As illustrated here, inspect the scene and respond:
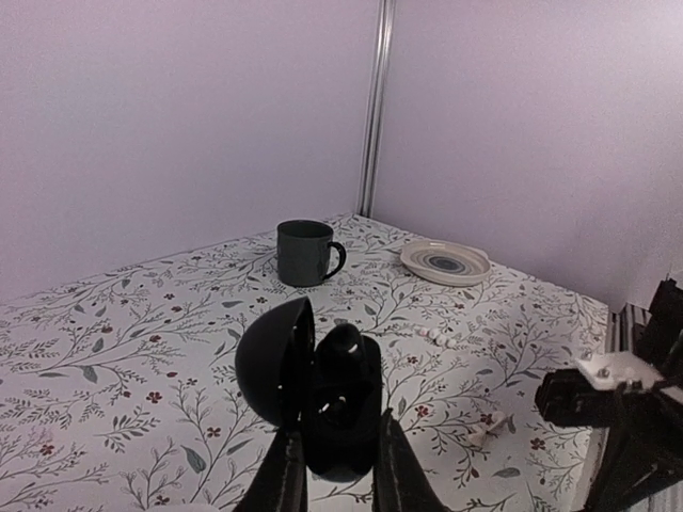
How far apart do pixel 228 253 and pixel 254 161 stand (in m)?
0.196

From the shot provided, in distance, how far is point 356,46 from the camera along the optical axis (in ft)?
2.678

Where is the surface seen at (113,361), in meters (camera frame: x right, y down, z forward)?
(-0.261, 0.128, 0.355)

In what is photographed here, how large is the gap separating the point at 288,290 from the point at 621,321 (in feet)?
2.187

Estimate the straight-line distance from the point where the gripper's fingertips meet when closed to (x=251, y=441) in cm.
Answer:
24.6

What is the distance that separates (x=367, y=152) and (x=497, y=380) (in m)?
0.729

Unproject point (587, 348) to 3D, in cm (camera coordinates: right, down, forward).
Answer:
(39.0, 15.2, 46.6)

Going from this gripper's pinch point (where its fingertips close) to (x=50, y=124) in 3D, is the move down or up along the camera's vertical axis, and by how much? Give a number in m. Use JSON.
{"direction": "up", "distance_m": 0.239}

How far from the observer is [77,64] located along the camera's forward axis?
395 millimetres

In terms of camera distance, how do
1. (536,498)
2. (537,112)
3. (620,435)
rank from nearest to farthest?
1. (620,435)
2. (536,498)
3. (537,112)

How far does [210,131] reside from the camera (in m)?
0.618

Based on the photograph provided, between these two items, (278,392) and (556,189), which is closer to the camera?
(278,392)

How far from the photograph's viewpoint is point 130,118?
496mm

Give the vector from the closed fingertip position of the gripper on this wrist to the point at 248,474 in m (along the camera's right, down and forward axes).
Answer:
(-0.076, 0.134, 0.166)

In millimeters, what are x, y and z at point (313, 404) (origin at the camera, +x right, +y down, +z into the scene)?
(-6, 38, 85)

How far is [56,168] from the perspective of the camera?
0.426m

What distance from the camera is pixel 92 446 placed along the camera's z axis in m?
0.244

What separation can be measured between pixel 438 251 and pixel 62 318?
706mm

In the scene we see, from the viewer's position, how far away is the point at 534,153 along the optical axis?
0.701 meters

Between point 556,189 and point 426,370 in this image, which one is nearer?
point 426,370

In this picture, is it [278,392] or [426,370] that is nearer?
[278,392]

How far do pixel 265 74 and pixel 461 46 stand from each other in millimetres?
470

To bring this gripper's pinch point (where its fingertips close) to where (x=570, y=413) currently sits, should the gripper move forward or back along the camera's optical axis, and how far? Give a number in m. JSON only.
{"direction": "forward", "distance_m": 0.058}

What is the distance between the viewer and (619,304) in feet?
2.069

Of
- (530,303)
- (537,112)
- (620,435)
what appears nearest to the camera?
(620,435)

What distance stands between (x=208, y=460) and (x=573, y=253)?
776 millimetres

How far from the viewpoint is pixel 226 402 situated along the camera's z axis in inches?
13.11
